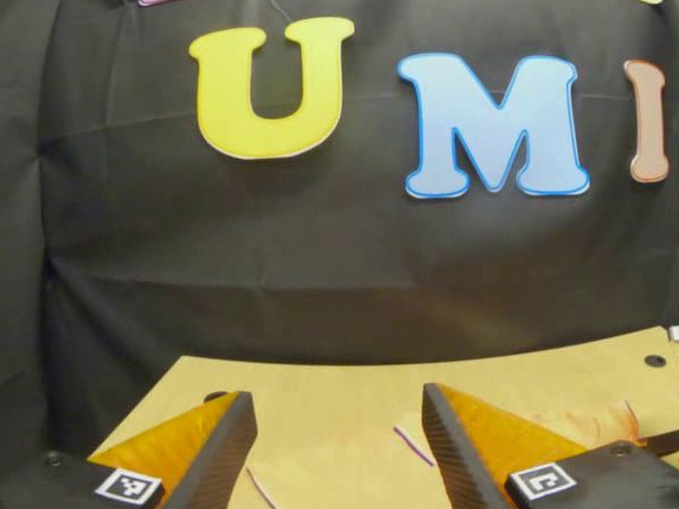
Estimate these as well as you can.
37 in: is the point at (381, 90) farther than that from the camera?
no

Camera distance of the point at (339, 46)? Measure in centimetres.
65.3 cm

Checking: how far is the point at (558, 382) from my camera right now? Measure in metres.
0.595 m

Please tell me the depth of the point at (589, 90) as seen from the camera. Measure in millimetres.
617 mm

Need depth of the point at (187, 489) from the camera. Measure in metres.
0.072 m

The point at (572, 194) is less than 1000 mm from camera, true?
yes

